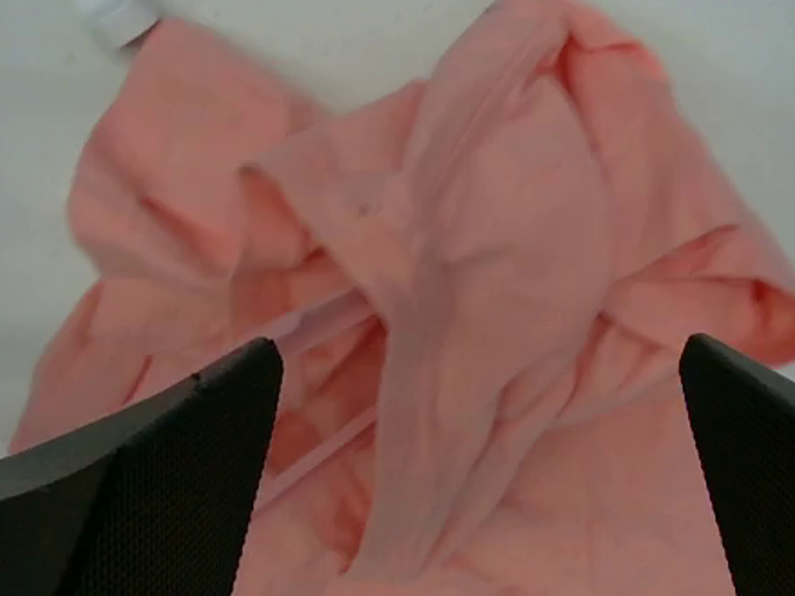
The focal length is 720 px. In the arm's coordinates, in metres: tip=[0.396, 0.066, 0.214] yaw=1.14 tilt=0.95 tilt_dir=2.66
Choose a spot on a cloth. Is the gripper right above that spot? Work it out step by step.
Cloth: at (536, 229)
Going straight down, the gripper lands at: (465, 319)
Gap right in the picture ≈ 0.027 m
Gap up in the picture ≈ 0.034 m
Picture right, in the arm's axes = (cos(yaw), sin(yaw)) = (cos(1.14), sin(1.14)) = (0.418, 0.909)
Picture up, in the arm's axes = (-sin(yaw), cos(yaw)) = (-0.909, 0.418)
Move = gap right × picture right + gap up × picture up = 0.027 × (0.418, 0.909) + 0.034 × (-0.909, 0.418) = (-0.020, 0.039) m
Goal = tip + move = (0.396, 0.066) + (-0.020, 0.039) = (0.376, 0.105) m
Distance to move = √((-0.020)² + 0.039²) = 0.044 m
Lined up (within 0.02 m)? 0.044 ≥ 0.02, so no
